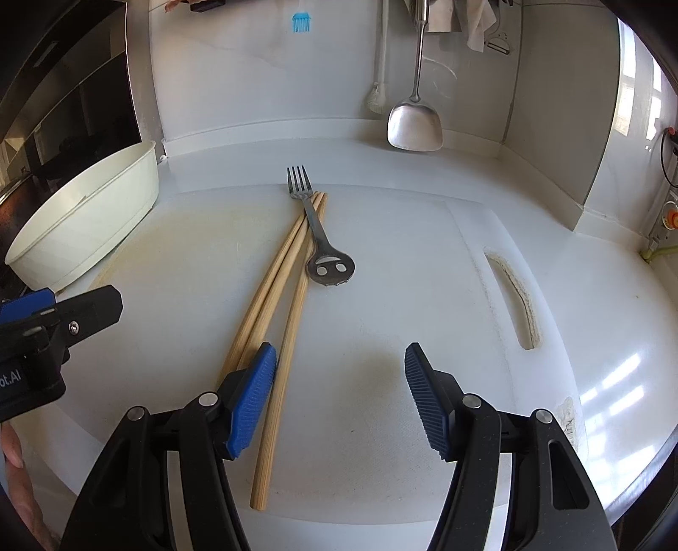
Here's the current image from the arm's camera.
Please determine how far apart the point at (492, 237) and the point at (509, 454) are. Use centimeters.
About 18.7 centimeters.
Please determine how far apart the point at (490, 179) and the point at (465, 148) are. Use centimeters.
About 15.2 centimeters.
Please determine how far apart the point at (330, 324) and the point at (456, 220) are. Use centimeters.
About 16.4 centimeters.
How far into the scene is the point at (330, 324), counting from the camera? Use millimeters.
The point at (330, 324) sits about 144 millimeters away.
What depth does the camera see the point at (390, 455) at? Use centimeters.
Somewhere near 9.7 centimeters.
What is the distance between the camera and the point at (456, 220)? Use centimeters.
Roughly 22.4 centimeters.
